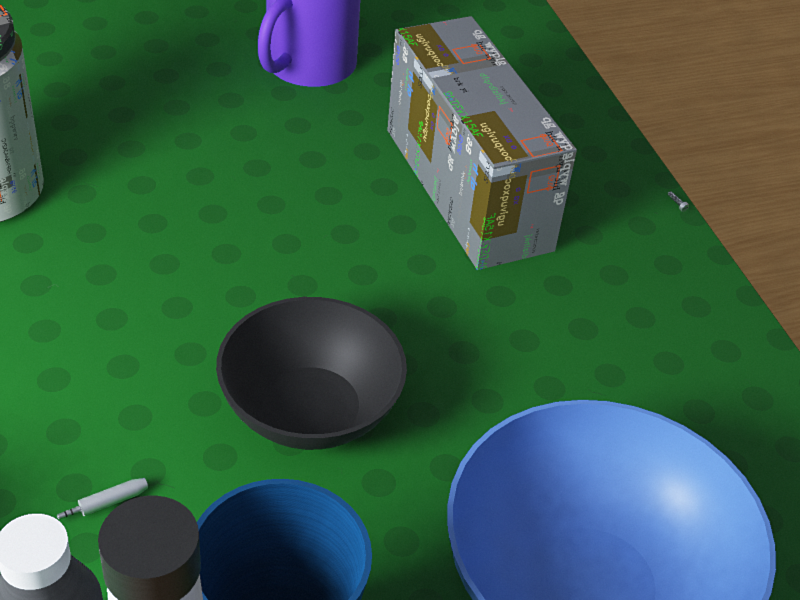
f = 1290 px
- In three-dimensional space, how far apart are the spot at (154, 5) and the spot at (41, 394)? Report lengths in inches. Answer in JSON.
- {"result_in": 17.7}
- What is the depth value of the bowl at pixel (311, 371)? Report lengths in inches. Answer in JSON.
- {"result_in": 33.0}
- How far back from the plug at pixel (107, 498) is the spot at (543, 186) along the optical axis? Report lengths in inches. Answer in JSON.
- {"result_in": 5.4}
